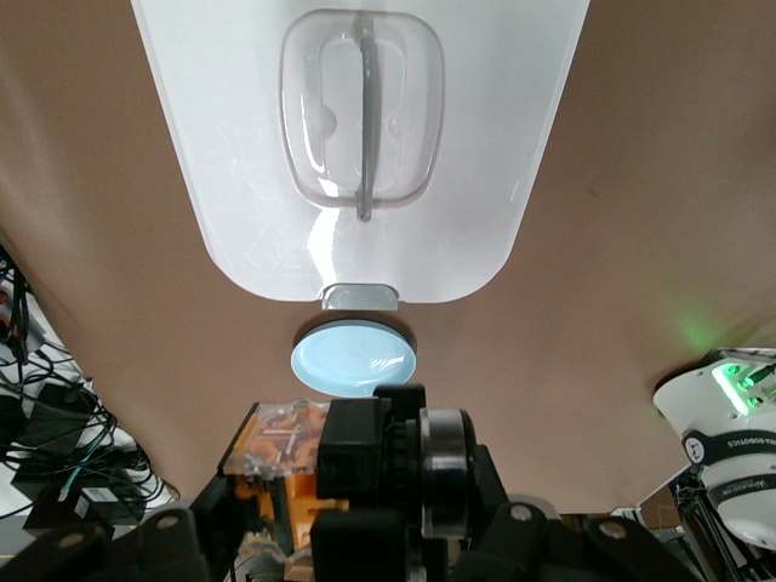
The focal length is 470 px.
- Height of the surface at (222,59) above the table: 14.9 centimeters
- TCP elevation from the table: 35.3 centimeters
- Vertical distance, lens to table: 42.3 centimeters
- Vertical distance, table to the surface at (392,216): 15.0 centimeters
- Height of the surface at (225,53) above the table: 14.9 centimeters
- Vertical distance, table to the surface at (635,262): 0.0 centimeters
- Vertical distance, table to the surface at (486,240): 14.8 centimeters
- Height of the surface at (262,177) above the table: 14.9 centimeters
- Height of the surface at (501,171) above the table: 14.8 centimeters
